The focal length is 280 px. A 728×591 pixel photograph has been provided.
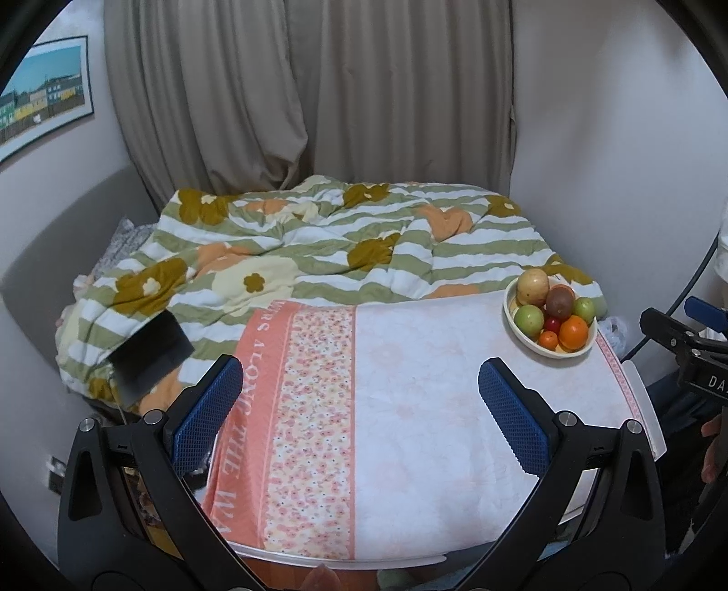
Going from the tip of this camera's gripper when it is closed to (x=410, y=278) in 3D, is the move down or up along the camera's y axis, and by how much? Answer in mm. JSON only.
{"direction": "up", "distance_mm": 34}

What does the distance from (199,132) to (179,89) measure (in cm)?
29.0

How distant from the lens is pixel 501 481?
0.249 meters

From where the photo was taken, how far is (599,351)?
1.196ft

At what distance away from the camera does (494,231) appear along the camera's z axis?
0.992 m

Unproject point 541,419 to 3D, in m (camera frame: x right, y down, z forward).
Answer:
(0.054, 0.043, 0.064)

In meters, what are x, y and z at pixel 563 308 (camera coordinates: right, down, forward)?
(0.327, 0.049, 0.371)

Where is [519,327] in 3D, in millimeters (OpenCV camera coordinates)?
(252, 80, 395)

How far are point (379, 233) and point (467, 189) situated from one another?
0.626 metres

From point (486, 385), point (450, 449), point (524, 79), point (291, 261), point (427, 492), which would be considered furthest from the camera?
point (524, 79)

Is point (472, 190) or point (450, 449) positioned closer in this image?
point (450, 449)

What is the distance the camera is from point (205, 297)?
2.530 ft

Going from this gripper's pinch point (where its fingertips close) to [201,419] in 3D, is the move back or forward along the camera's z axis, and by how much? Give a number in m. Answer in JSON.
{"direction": "back", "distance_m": 0.059}

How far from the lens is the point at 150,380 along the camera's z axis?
0.576 meters

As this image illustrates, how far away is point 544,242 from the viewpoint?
2.967 feet

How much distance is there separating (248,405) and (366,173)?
4.507 feet

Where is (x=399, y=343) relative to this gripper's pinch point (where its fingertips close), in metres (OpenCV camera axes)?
(0.059, 0.069, 0.306)

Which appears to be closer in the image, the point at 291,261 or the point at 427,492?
the point at 427,492

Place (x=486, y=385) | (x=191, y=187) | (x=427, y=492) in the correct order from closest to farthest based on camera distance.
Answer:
(x=486, y=385) < (x=427, y=492) < (x=191, y=187)

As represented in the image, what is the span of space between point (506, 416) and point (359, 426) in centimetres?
29.5

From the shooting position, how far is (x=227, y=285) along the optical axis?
2.599ft

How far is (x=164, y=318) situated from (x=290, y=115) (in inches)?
40.05

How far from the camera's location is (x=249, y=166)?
1.268 metres

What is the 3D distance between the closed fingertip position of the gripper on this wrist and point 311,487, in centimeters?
26.7

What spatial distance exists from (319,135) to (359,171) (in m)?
0.312

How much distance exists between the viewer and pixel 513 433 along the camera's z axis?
0.075 meters

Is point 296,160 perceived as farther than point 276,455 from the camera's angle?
Yes
